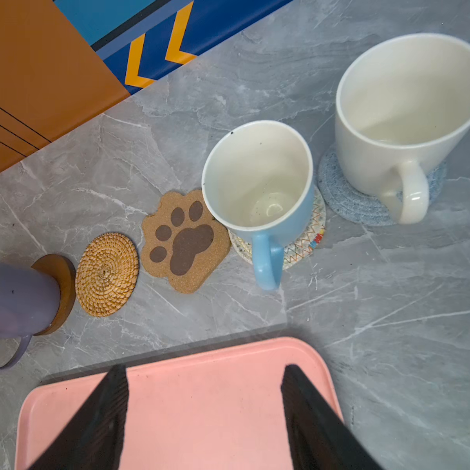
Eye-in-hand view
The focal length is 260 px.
Q1. Left/right offset of the lilac mug with respect to the end effector?
a: 23 cm left b: 23 cm right
A1. a

Q2. What left-right shift would put the TCP in line with the dark brown coaster seen at [187, 242]?
a: 2 cm left b: 2 cm right
A2. a

Q3. From the tips of the fingers, how far is it to the pink tray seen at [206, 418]?
a: 21 cm b: 37 cm
A3. a

Q4. how far do I still have to push forward to be even with the dark brown coaster seen at [187, 242]
a: 22 cm b: 12 cm
A4. a

Q5. how far forward along the gripper's pointing direction is the lilac mug relative to the finger tips
a: 8 cm b: 17 cm c: 11 cm d: 26 cm
A5. b

